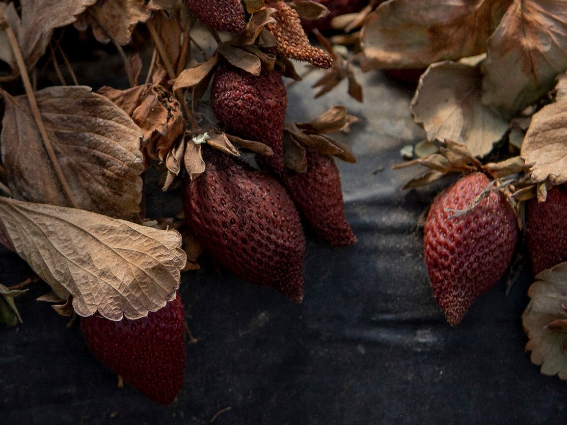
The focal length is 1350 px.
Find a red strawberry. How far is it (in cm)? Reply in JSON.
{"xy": [247, 224], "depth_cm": 33.1}
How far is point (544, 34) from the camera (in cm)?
35.4
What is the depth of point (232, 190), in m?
0.334
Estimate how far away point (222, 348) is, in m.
0.349
